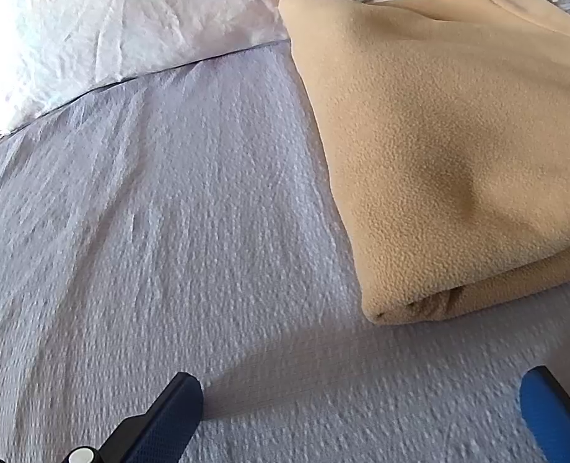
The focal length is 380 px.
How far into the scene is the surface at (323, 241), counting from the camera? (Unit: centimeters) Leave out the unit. 14.8
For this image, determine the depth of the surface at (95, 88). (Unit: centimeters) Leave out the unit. 28.2
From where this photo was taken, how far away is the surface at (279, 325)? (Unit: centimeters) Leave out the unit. 12.9
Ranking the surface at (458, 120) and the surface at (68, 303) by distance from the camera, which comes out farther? surface at (68, 303)
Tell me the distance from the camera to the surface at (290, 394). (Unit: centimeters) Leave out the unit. 11.2
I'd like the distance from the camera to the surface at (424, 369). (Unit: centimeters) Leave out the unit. 10.9
